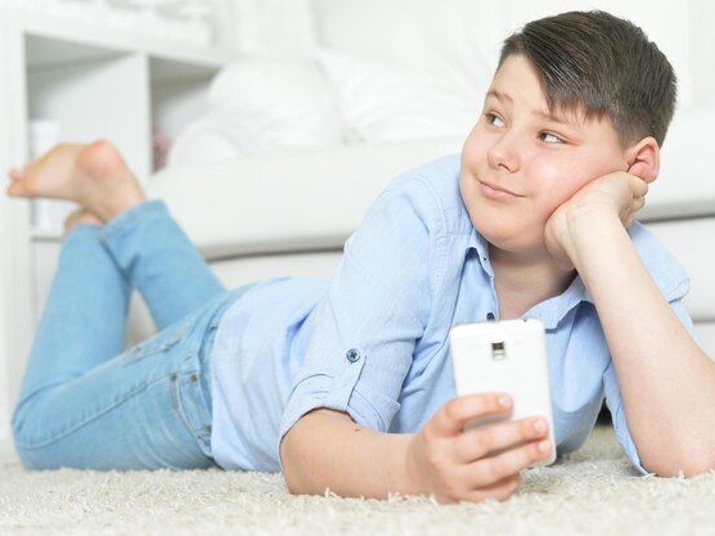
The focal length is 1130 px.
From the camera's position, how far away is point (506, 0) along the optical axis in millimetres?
2137

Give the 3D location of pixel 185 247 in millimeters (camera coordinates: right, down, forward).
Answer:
(-222, -27, 1462)

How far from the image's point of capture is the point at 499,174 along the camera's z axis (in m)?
0.90

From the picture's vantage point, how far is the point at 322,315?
933mm

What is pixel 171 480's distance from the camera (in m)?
1.09

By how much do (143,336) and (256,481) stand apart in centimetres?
72

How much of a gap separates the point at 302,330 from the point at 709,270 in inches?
22.9

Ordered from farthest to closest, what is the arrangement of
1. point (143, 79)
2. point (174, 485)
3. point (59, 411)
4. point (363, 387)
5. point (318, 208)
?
point (143, 79) → point (318, 208) → point (59, 411) → point (174, 485) → point (363, 387)

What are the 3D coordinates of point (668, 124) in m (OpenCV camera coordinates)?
(0.28, -0.13, 1.01)

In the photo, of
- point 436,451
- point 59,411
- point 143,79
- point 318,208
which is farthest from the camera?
point 143,79

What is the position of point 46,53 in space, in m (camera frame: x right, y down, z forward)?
(-0.59, -0.41, 2.16)

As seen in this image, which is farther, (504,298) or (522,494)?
(504,298)

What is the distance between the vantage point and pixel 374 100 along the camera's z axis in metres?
1.96

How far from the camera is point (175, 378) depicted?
1171mm

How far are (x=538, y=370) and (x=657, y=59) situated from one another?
37 centimetres

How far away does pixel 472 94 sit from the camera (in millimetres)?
2097

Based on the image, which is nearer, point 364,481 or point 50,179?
point 364,481

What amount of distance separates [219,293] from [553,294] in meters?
0.57

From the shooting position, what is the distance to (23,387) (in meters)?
1.36

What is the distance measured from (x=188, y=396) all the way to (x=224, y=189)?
1.80ft

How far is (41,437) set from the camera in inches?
50.9

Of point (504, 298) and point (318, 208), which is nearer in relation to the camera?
point (504, 298)

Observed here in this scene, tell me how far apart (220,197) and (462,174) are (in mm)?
772
